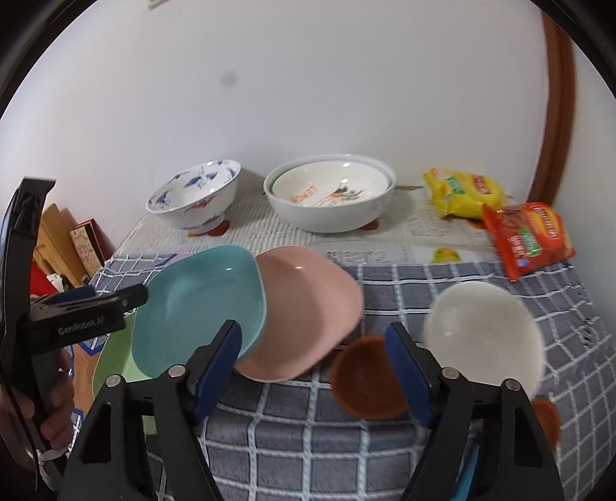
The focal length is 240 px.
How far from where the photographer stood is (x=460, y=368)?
0.167m

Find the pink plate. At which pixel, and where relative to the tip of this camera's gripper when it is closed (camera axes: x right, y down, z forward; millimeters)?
(304, 308), offset (-10, 12, 119)

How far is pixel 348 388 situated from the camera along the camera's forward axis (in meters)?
0.175

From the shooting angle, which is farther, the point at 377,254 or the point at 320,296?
the point at 377,254

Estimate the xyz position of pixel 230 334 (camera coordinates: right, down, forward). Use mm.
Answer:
(-35, 30, 94)

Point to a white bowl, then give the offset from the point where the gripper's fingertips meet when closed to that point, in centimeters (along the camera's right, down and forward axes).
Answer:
[485, 332], offset (16.3, 2.9, 4.6)

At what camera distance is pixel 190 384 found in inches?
2.54

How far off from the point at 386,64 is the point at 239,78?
26.2 centimetres

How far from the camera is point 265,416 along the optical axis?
16.5 cm

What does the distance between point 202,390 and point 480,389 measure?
0.317 feet

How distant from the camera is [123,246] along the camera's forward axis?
1.279ft

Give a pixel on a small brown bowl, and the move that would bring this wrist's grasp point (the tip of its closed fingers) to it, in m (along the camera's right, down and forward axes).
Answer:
(366, 382), offset (0.045, 0.067, 0.055)

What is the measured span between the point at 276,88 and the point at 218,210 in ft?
0.794

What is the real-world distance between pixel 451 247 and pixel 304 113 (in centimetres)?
33.2

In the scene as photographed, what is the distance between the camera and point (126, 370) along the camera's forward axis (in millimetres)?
197

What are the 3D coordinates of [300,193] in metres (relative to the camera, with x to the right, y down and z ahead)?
(-0.021, -0.120, 0.401)

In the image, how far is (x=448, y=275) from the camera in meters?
0.259

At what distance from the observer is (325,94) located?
340mm

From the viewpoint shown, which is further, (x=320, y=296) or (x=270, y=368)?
(x=320, y=296)

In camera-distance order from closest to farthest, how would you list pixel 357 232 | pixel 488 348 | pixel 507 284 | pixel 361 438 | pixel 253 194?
pixel 361 438 < pixel 488 348 < pixel 507 284 < pixel 357 232 < pixel 253 194
